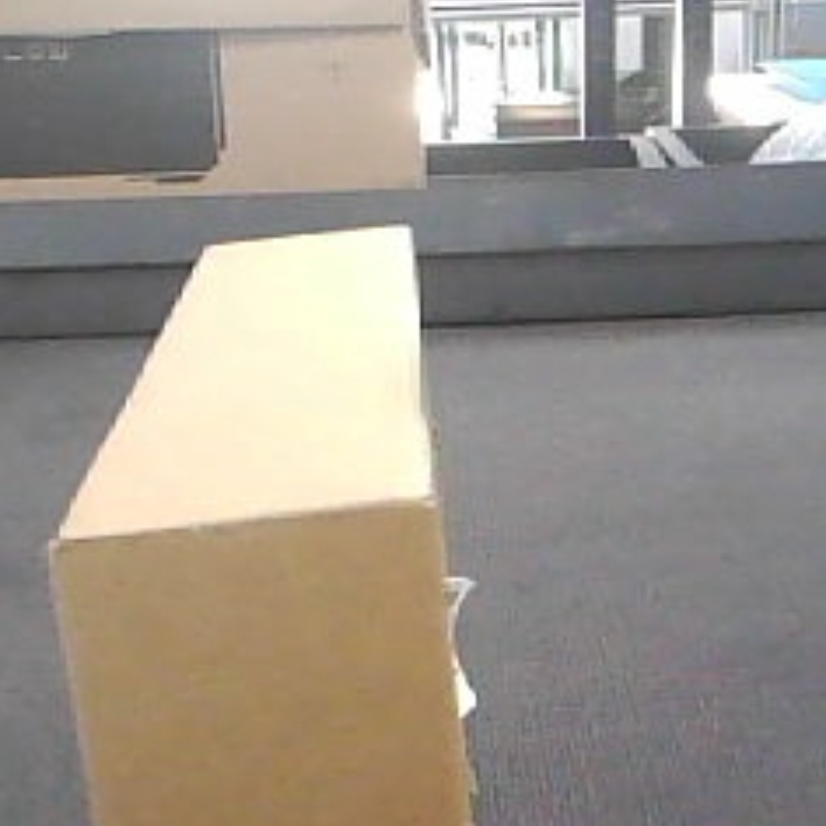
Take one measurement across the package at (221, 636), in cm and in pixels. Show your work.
True span ≈ 5.5 cm
Edges: (65, 653), (451, 612)
Apparent span = √((451 − 65)² + (653 − 612)²) = 388 px
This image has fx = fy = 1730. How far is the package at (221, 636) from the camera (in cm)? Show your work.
Distance = focal length × true span ÷ apparent span = 1730 × 5.5 ÷ 388 = 24.5 cm
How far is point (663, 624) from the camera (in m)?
0.57
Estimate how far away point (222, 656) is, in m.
0.25
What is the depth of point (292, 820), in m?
0.26
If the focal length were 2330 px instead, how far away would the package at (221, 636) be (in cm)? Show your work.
Distance = focal length × true span ÷ apparent span = 2330 × 5.5 ÷ 388 = 33.0 cm
